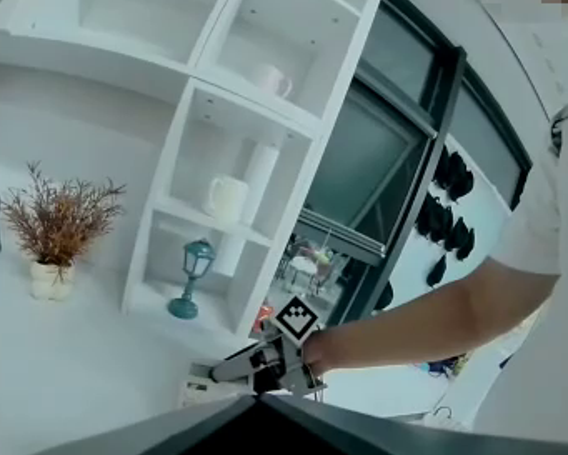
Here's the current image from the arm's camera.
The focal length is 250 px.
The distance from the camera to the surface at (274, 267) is 55 cm.
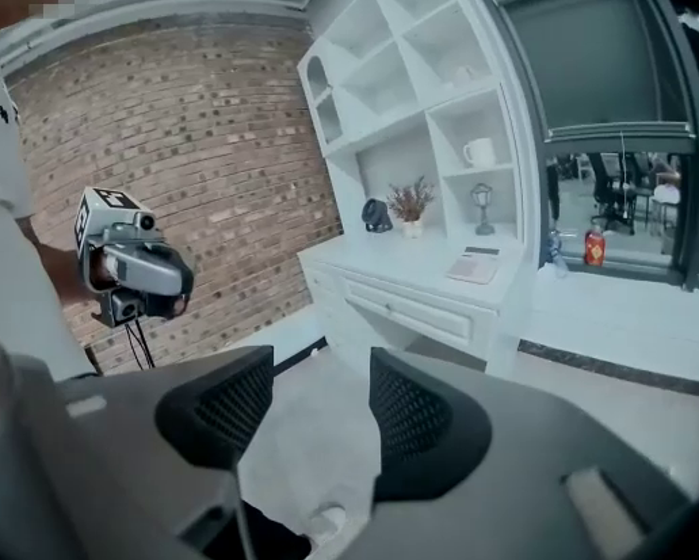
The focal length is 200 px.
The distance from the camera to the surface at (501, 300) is 40 cm.
